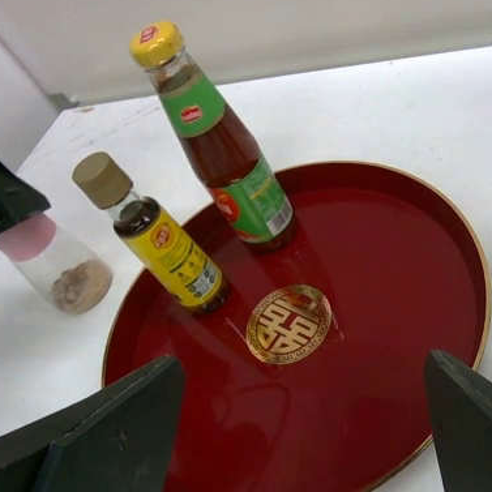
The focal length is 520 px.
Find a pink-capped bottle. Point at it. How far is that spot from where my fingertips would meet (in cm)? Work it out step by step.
Where the fingertips would meet: pixel (302, 364), depth: about 14.9 cm
Pink-capped bottle: pixel (54, 272), depth: about 45.4 cm
Ahead = object depth - fingertip depth = 45.4 - 14.9 = 30.5 cm
Right of the fingertips: about -23.1 cm
Down from the fingertips: about -4.3 cm
Straight-line distance = sqrt(ahead^2 + right^2 + down^2) = sqrt(30.5^2 + (-23.1)^2 + (-4.3)^2) = 38.5 cm
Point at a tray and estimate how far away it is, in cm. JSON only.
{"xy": [422, 281], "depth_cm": 37.8}
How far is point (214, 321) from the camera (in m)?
0.423
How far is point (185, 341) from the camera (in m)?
0.423
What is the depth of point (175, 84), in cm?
32.6
